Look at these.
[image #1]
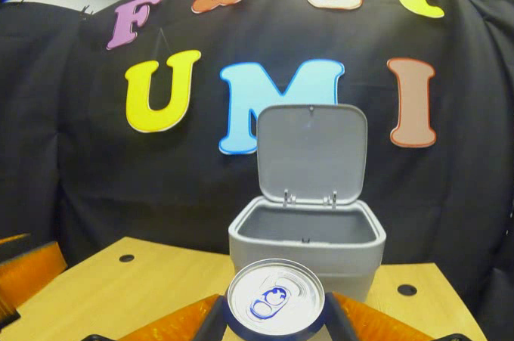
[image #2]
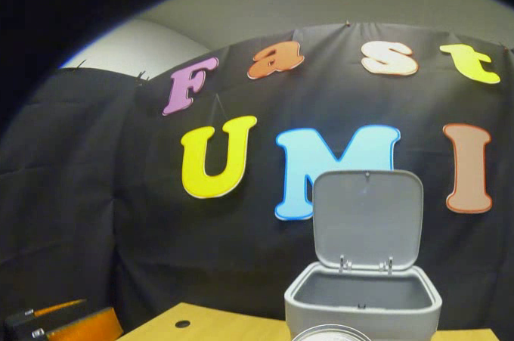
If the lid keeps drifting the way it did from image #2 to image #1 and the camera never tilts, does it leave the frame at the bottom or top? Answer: top
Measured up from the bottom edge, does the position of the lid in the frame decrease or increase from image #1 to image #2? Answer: decrease
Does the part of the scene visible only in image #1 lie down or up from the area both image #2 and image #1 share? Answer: down
